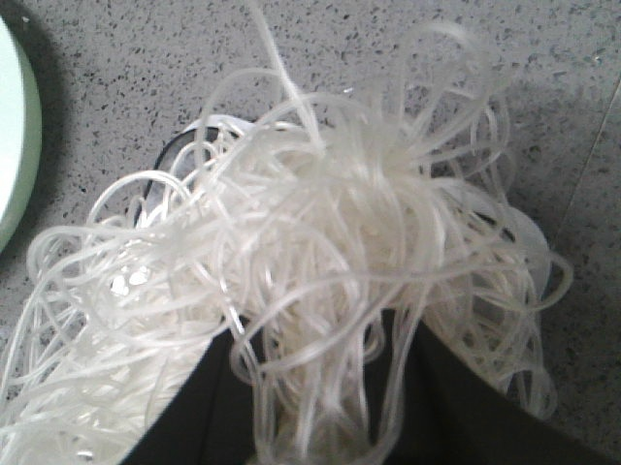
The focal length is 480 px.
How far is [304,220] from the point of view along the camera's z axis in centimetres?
11.6

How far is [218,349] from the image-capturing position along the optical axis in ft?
0.315

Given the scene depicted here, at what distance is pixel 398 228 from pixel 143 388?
8.3 centimetres

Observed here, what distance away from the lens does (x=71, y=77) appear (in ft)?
0.767

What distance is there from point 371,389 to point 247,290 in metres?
0.036

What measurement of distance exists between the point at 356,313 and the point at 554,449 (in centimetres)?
4.4

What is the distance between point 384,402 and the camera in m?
0.086

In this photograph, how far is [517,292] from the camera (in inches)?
6.22

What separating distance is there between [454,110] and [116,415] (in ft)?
0.518

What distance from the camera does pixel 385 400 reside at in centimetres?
8.6

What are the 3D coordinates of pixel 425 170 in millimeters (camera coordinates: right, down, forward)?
(33, -14, 132)

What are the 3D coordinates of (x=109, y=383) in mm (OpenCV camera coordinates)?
(-56, 46, 136)

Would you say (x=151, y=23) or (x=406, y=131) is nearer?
(x=406, y=131)

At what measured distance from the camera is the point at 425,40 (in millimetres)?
196

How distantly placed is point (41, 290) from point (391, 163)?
16.8 cm

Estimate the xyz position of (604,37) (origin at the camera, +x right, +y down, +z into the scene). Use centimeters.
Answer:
(11.2, -6.9, 18.1)

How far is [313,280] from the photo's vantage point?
106 millimetres

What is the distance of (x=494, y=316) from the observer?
6.24 inches

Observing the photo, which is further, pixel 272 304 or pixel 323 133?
pixel 323 133

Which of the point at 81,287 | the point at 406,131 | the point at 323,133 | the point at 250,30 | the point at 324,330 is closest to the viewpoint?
the point at 324,330

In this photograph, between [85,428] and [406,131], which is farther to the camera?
[406,131]

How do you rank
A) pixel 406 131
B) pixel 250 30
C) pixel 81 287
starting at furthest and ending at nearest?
pixel 250 30 → pixel 406 131 → pixel 81 287

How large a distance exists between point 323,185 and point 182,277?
45 millimetres
